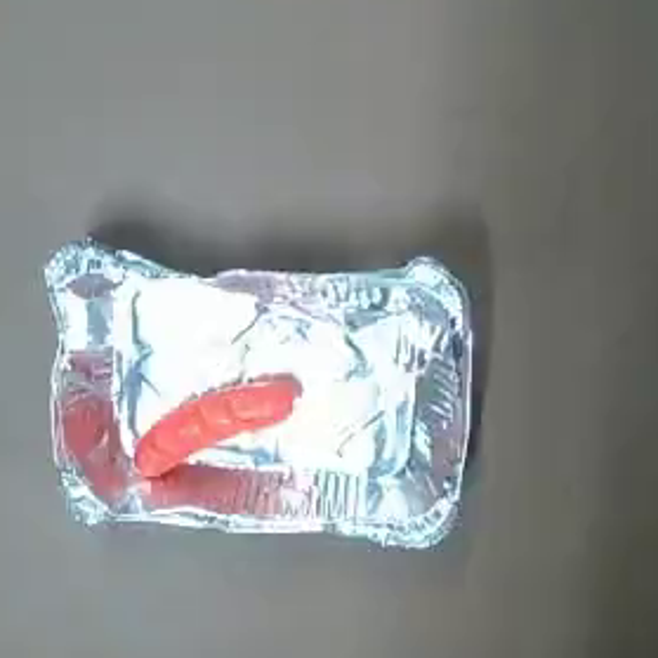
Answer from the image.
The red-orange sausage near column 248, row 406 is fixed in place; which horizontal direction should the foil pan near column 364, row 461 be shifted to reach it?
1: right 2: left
2
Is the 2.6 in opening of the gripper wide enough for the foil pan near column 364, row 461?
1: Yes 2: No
2
